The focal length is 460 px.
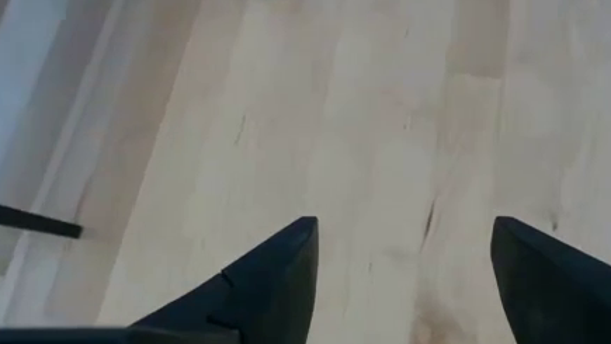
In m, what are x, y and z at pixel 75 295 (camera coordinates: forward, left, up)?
(0.385, 0.180, -0.098)

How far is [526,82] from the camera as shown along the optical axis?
33.8 cm

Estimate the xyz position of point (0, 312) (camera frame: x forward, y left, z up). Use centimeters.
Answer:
(39.8, 24.3, -11.3)

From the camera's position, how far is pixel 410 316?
31.2 centimetres

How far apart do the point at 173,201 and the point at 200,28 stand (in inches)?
6.45

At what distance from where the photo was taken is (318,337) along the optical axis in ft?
1.07

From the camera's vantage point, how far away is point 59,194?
41.8cm

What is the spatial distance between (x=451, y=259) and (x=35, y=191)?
0.36 meters

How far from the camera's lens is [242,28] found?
422 millimetres

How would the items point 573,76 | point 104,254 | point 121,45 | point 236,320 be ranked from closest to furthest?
1. point 236,320
2. point 573,76
3. point 104,254
4. point 121,45

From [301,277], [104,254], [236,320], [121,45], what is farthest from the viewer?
[121,45]

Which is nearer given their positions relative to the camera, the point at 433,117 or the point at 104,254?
the point at 433,117

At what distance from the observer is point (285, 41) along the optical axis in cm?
40.6

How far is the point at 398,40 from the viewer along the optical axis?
37.8 cm

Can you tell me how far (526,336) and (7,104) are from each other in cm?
50.7

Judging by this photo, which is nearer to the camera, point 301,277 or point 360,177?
point 301,277

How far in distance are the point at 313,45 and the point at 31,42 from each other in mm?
289

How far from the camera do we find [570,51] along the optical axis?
0.34 meters

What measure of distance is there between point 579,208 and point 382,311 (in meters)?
0.16

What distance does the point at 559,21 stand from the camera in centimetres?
34.5

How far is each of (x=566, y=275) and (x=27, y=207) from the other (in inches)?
17.72

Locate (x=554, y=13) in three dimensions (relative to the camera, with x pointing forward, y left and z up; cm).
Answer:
(34.9, -20.5, 13.1)
